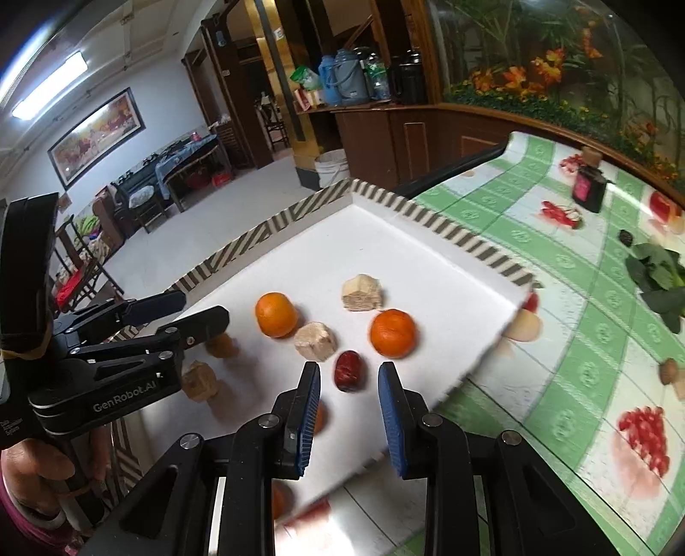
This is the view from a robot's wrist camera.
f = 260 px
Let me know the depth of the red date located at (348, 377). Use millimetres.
about 160 millimetres
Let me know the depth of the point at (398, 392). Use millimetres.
about 94 millimetres
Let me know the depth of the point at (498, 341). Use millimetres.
about 172 millimetres
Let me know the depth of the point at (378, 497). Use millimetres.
about 124 millimetres
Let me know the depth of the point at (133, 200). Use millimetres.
about 2518 millimetres
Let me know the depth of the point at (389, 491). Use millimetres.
about 125 millimetres
